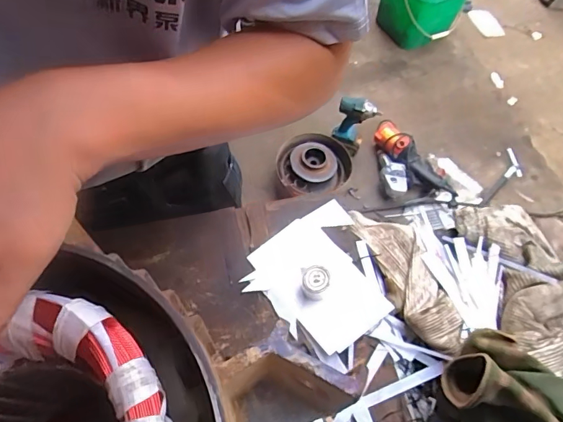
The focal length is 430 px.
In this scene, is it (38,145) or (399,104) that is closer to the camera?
(38,145)

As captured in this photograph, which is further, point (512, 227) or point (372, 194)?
point (372, 194)

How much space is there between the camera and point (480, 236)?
0.513 metres

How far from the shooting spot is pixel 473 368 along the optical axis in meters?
0.388

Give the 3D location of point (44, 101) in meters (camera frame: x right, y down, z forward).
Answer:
(-0.115, -0.053, 0.207)

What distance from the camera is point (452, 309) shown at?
465 millimetres

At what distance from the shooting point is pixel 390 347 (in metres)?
0.468

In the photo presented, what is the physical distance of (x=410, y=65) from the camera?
1.925m

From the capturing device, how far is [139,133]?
24.6 centimetres

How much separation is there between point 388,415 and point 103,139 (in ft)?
1.246

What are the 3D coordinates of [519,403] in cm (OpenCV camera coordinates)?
(19.5, 15.7, 36.0)

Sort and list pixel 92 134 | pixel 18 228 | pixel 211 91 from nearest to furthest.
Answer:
pixel 18 228 → pixel 92 134 → pixel 211 91

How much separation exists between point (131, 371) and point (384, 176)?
4.634 feet

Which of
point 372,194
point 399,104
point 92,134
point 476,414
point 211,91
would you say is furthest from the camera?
point 399,104

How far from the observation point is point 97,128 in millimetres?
225

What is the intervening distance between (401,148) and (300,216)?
113.5cm

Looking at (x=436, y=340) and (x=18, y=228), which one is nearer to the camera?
(x=18, y=228)

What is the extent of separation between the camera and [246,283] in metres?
0.500

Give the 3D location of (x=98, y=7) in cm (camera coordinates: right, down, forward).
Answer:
(-11.4, -12.7, 26.2)

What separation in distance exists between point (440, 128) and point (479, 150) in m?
0.174

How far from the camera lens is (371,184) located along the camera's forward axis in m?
1.570

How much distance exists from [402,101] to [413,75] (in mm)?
180

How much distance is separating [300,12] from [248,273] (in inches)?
12.10
